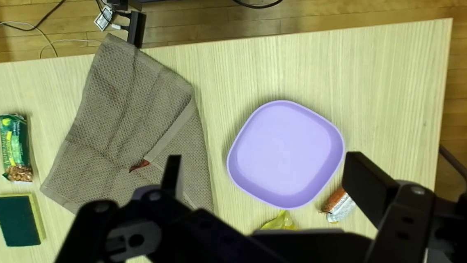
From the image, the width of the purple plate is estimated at 18.2 cm.
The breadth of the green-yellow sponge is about 8.1 cm.
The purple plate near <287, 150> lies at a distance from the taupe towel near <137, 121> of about 27.9 cm.
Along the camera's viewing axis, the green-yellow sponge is 58.8 cm out.
